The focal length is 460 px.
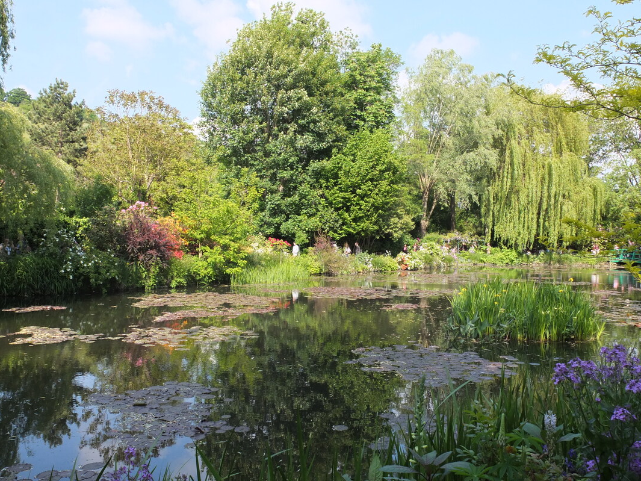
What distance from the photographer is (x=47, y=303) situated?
9933 millimetres

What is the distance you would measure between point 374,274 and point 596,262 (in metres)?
12.4

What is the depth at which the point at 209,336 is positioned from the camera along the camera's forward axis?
674cm

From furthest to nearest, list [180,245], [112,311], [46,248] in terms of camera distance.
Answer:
[180,245], [46,248], [112,311]

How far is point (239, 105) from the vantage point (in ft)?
62.3

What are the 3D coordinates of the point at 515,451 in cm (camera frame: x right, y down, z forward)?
(73, 79, 173)

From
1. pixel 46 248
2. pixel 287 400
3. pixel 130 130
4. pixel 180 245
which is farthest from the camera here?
pixel 130 130

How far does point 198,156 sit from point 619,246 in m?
18.6

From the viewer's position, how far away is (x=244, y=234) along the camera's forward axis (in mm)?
14228

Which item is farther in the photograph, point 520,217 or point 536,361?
point 520,217

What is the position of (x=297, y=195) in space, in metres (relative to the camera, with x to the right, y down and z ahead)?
(-0.99, -1.87, 19.31)

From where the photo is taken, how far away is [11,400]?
4.19 metres

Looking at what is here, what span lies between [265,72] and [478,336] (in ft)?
50.6

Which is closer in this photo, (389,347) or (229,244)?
(389,347)

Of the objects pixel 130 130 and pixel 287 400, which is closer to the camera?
pixel 287 400

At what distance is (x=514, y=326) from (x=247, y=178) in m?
13.9

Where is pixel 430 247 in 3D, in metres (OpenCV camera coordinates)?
(5.41, 0.35, 22.79)

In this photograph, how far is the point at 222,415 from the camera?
3809 mm

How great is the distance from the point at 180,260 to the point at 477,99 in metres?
16.7

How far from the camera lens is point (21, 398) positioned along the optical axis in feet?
13.8

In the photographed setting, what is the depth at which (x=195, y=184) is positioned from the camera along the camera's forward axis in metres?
14.2

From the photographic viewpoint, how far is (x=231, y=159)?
19986 mm

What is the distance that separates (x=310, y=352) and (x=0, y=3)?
7677 millimetres
